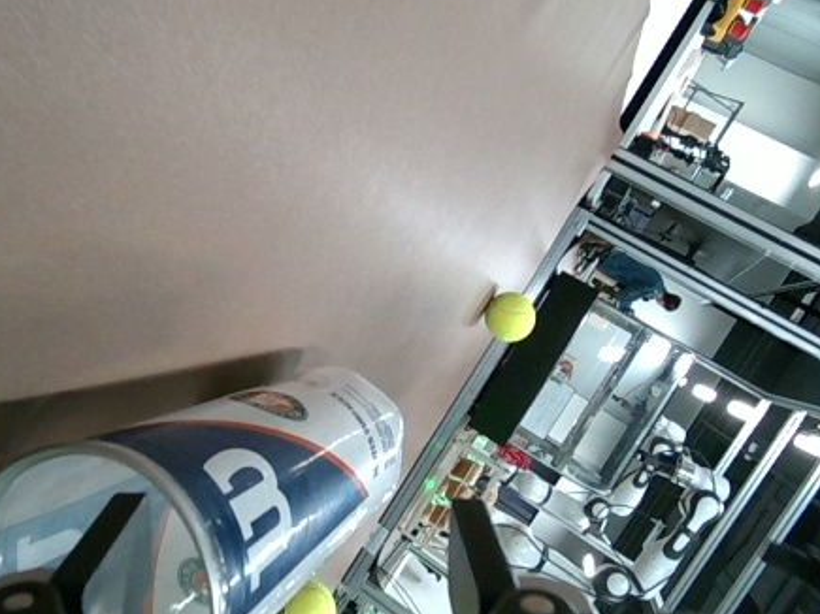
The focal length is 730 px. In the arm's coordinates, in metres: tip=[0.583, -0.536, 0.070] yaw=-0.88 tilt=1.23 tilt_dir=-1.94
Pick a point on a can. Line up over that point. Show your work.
Can: pixel (244, 507)
Where the gripper would land: (58, 373)
Offset right in the image ≈ 0.004 m
Offset up in the image ≈ -0.027 m
Image right, in the arm's axes = (cos(yaw), sin(yaw)) = (cos(-0.88), sin(-0.88)) = (0.637, -0.771)
Image up, in the arm's axes = (-sin(yaw), cos(yaw)) = (0.771, 0.637)
Move = offset right × image right + offset up × image up = 0.004 × (0.637, -0.771) + (-0.027) × (0.771, 0.637) = (-0.018, -0.020) m
Target = tip + move = (0.583, -0.536) + (-0.018, -0.020) = (0.565, -0.556) m
Distance to move = √((-0.018)² + (-0.020)²) = 0.027 m
Lined up before moving (within 0.02 m)? 0.027 ≥ 0.02, so no
